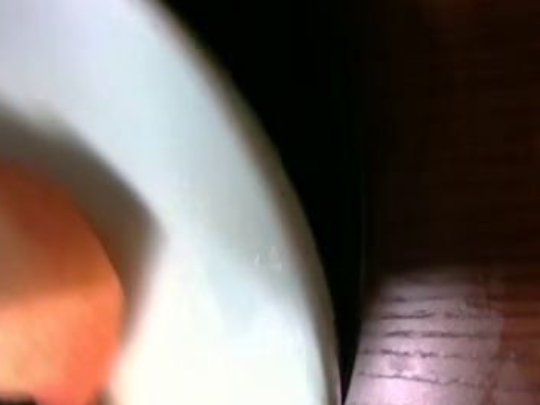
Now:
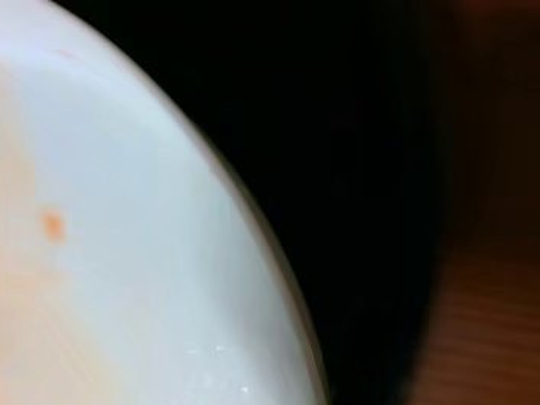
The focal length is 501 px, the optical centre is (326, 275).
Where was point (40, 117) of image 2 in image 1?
out of view
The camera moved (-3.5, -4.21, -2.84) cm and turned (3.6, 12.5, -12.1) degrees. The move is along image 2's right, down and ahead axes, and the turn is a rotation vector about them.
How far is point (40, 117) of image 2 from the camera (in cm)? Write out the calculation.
Same point in image 1: out of view, so can't triangulate
Depth by eye ≈ 12.8 cm
